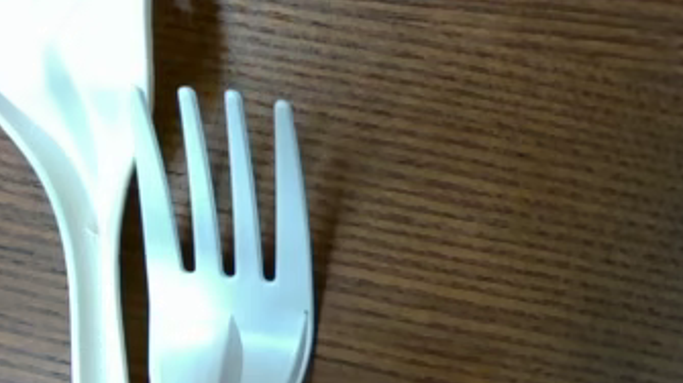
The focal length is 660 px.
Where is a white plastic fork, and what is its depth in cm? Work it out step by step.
Pixel: (229, 318)
Edge pixels: (149, 346), (312, 335)
Size in the image = √((312 - 149)² + (346 - 335)²) = 163 px
Real size ≈ 2.7 cm
Depth = focal length × real size / size in the image = 660 × 2.7 / 163 = 10.9 cm
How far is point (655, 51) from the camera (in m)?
0.099
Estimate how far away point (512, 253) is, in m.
0.106
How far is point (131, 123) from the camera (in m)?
0.099
